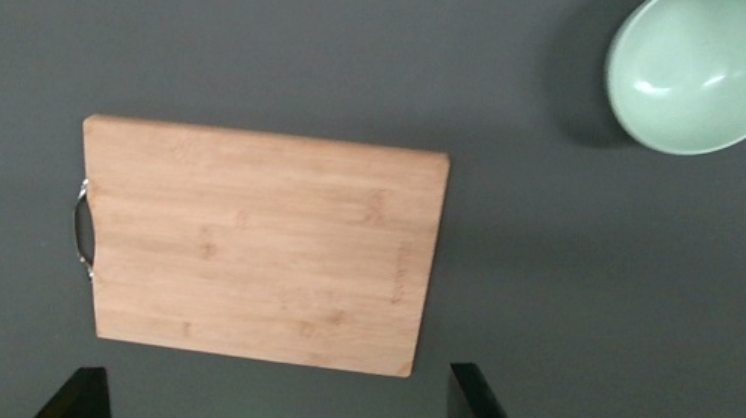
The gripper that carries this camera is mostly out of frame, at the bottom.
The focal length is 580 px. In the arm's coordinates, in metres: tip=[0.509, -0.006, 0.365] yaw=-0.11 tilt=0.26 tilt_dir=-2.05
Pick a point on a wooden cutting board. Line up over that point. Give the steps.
Wooden cutting board: pixel (260, 245)
Going straight down, the gripper lands at: (344, 118)
Error right in the image ≈ -0.080 m
Error up in the image ≈ -0.122 m
Image right, in the arm's axes = (cos(yaw), sin(yaw)) = (cos(-0.11), sin(-0.11)) = (0.994, -0.110)
Image up, in the arm's axes = (-sin(yaw), cos(yaw)) = (0.110, 0.994)
Move = error right * image right + error up * image up = -0.080 * (0.994, -0.110) + (-0.122) * (0.110, 0.994) = (-0.093, -0.112) m
New position = tip + move = (0.509, -0.006) + (-0.093, -0.112) = (0.416, -0.118) m
Length of the move = sqrt((-0.093)^2 + (-0.112)^2) = 0.146 m
Lined up to begin with (within 0.02 m)? 0.146 >= 0.02, so no
